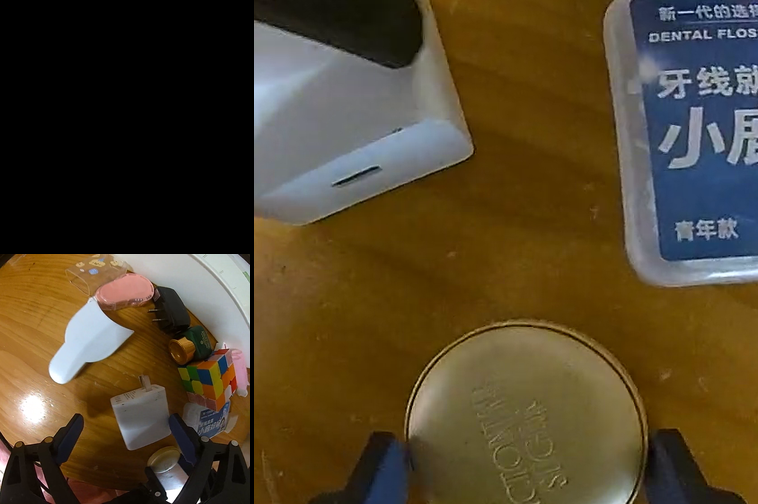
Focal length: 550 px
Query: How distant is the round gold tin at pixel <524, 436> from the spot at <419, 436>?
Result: 0.024m
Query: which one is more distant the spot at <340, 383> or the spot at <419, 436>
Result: the spot at <340, 383>
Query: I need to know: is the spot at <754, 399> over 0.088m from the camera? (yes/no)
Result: yes
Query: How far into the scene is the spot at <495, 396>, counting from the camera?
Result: 0.113m
